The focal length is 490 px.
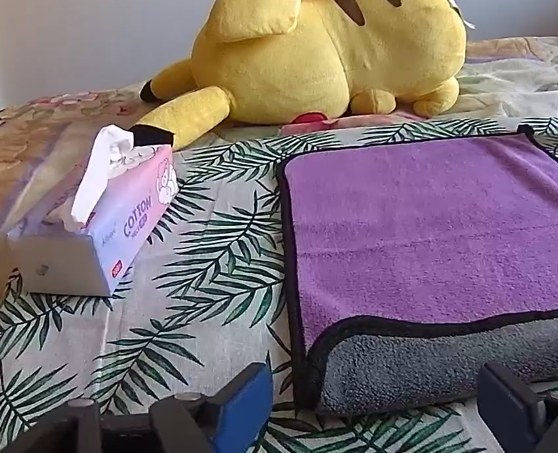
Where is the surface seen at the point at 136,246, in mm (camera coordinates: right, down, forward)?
(-111, 14, 366)

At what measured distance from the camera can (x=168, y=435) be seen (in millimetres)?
82

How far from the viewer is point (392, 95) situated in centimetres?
62.6

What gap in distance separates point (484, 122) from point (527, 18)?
50.21 inches

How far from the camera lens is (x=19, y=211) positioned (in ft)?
1.630

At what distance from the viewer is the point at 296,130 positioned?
59.6 cm

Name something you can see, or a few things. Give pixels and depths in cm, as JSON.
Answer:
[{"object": "yellow plush toy", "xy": [333, 48], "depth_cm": 59.3}, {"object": "purple towel", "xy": [451, 218], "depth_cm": 35.3}, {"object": "pink tissue box", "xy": [104, 225], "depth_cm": 32.1}]

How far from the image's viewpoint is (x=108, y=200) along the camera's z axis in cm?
34.1

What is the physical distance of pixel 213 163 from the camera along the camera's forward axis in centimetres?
50.3

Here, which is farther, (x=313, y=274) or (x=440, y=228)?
(x=440, y=228)

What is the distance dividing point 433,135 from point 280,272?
10.95 inches

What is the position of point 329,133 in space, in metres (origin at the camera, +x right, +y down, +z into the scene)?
(0.054, -0.103, 0.532)

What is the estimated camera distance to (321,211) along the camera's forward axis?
1.257ft

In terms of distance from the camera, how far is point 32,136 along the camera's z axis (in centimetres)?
66.3

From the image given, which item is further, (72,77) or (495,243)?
(72,77)

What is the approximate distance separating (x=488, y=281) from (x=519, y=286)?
20mm

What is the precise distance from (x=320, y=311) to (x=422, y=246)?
9.6 centimetres

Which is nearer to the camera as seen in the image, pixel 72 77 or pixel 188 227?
pixel 188 227
